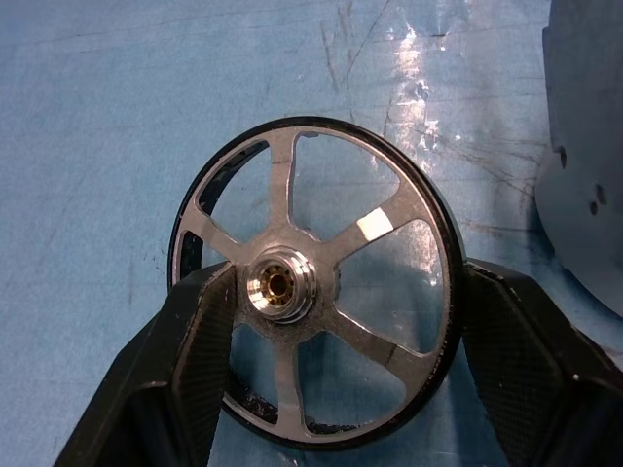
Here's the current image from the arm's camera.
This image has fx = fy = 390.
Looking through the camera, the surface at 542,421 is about 6.4cm away.
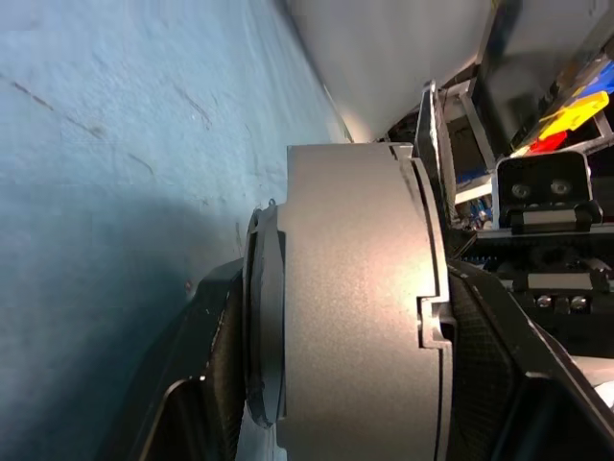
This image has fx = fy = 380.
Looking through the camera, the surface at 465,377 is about 7.6cm away.
